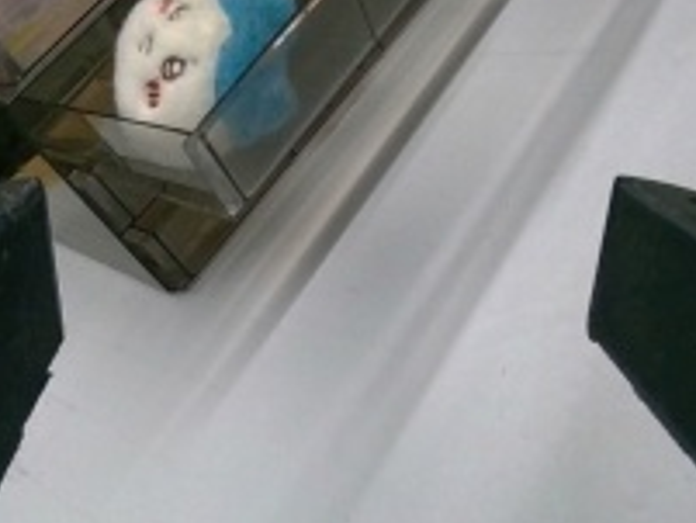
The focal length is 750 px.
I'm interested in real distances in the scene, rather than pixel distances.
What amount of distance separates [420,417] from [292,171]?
14.4cm

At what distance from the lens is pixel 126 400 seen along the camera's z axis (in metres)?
0.279

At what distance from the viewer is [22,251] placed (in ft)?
0.306

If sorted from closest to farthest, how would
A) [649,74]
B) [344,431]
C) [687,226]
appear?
[687,226] < [344,431] < [649,74]

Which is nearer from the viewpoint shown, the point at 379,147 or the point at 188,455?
the point at 188,455

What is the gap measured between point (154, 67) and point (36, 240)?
0.137 metres

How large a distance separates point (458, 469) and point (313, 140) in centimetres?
17.7

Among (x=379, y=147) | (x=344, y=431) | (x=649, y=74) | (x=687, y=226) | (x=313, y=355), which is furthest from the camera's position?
(x=379, y=147)

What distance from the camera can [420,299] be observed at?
9.94 inches

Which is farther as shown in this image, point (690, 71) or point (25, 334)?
point (690, 71)

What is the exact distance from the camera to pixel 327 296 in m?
0.272

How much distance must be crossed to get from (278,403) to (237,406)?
0.016 meters

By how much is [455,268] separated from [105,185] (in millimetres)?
130

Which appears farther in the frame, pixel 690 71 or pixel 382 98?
pixel 382 98

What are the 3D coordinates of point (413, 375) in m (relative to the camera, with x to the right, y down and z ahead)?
(0.020, 0.035, 0.234)

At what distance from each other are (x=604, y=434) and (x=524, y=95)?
0.149 m

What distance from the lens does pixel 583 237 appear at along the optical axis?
0.242 metres

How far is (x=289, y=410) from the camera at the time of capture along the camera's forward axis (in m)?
0.244

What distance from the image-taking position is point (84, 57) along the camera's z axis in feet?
0.840

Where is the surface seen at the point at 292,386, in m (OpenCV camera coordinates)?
(-0.019, 0.042, 0.251)

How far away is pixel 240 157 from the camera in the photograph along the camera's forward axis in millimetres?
210

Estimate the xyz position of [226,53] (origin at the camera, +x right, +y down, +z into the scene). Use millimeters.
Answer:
(-36, -61, 219)

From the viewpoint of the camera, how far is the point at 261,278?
292mm
